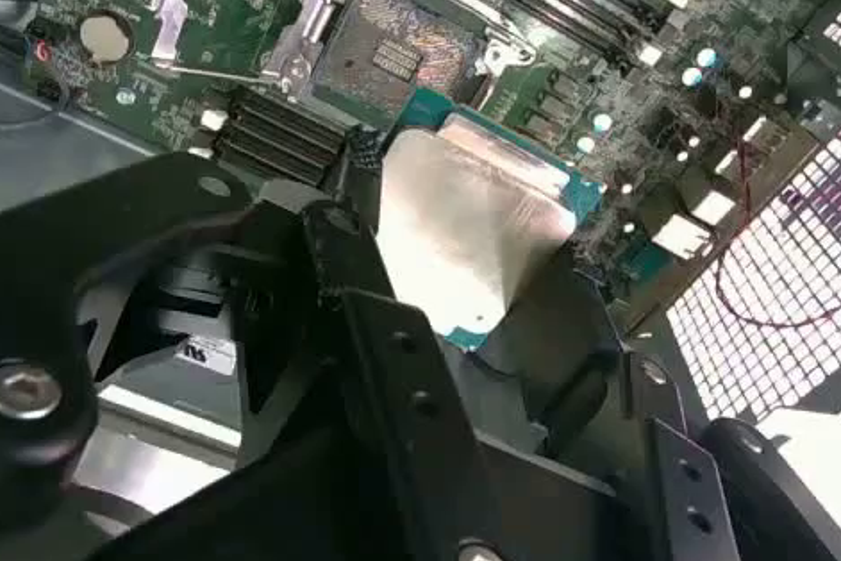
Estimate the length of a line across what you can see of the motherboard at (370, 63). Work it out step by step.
True size ~ 32.9 cm
Edges: (27, 63), (786, 63)
Size in the image = 786 - 27 = 759 px
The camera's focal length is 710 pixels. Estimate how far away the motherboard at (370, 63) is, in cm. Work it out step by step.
Depth = focal length * true size / size in the image = 710 * 32.9 / 759 = 30.8 cm
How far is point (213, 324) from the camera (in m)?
0.106
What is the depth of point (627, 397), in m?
0.110
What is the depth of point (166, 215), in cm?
9.2
